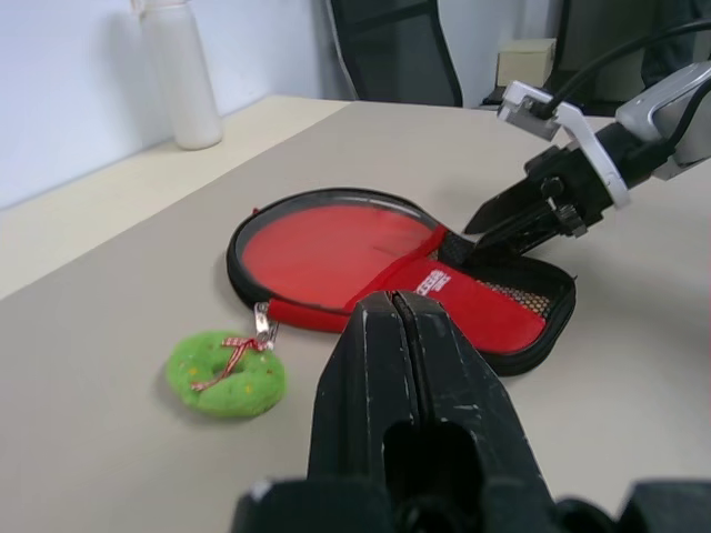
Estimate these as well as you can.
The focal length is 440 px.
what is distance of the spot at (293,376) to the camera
11.2 inches
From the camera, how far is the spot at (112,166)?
27.3 inches
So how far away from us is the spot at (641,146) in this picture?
11.0 inches
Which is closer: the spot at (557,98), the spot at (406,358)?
The spot at (406,358)
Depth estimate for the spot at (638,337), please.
11.3 inches
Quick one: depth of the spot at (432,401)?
2.4 inches
